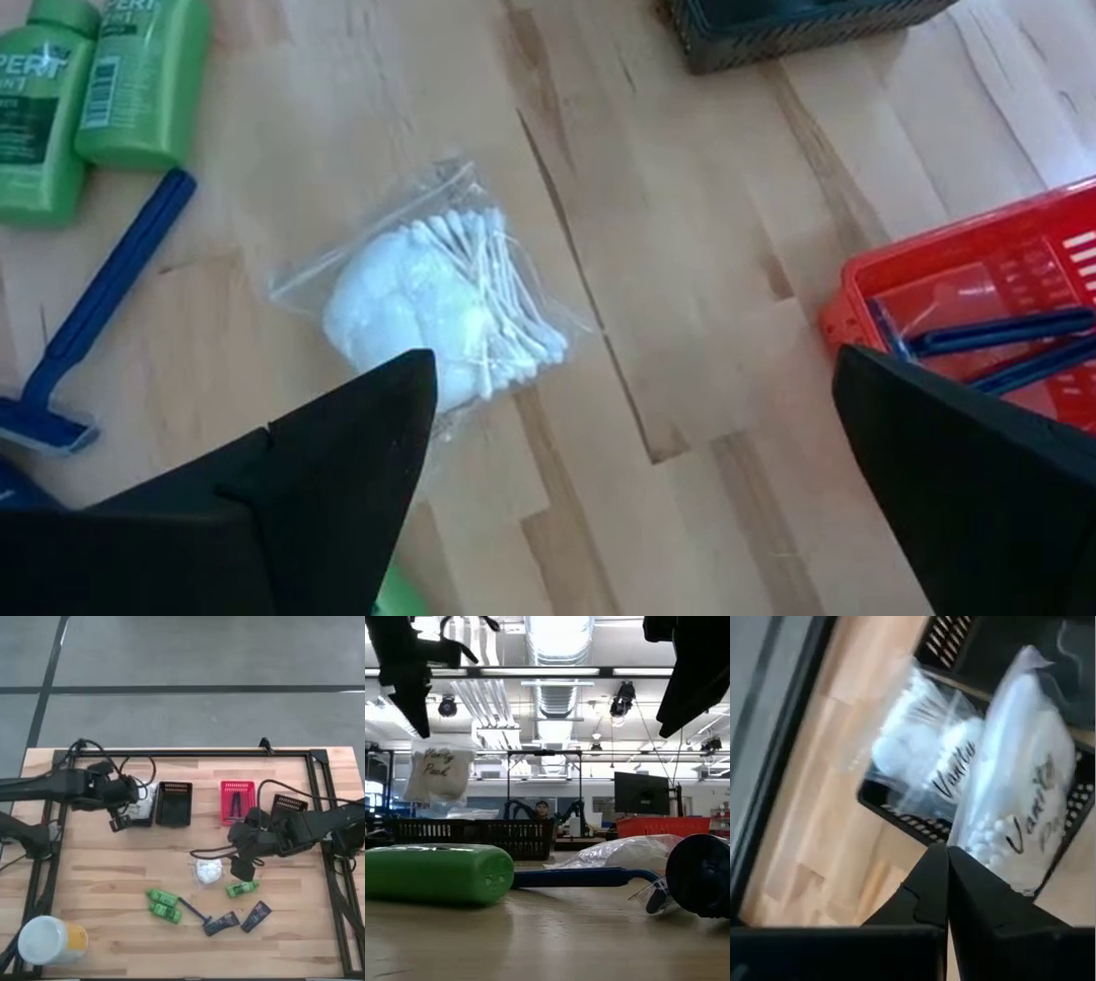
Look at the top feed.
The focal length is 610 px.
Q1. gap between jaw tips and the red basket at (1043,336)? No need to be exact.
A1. 24 centimeters.

